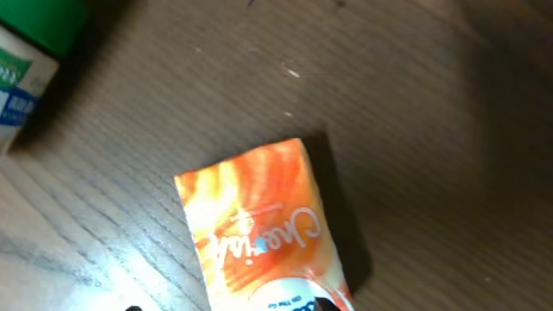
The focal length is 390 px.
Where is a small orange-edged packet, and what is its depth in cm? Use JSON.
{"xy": [252, 201], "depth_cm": 14.1}
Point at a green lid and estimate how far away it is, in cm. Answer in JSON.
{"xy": [35, 6], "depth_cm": 13.9}
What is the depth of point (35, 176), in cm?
18.9
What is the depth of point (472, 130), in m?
0.157
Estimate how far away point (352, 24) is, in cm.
16.4
